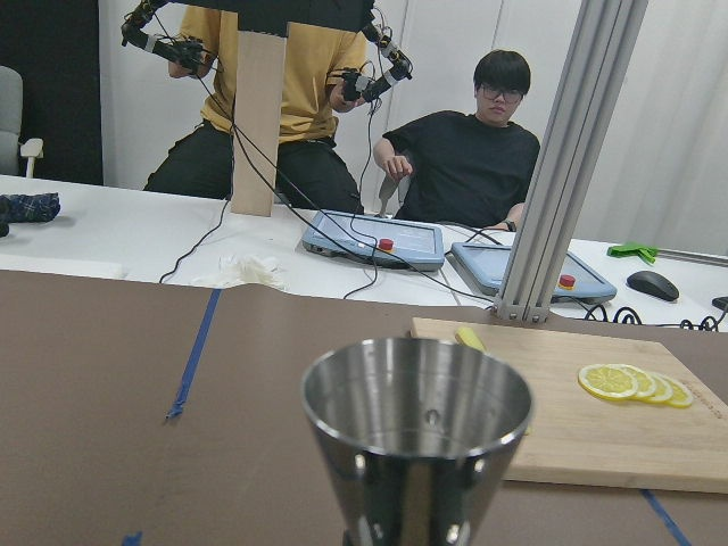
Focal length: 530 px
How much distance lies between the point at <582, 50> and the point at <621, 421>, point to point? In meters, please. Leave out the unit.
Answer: 0.387
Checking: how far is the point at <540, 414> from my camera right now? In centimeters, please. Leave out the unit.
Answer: 49.7
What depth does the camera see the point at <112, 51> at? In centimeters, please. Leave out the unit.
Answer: 215.6
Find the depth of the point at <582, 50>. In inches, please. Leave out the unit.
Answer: 22.4
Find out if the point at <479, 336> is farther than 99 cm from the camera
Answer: no
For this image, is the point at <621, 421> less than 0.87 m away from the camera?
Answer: yes
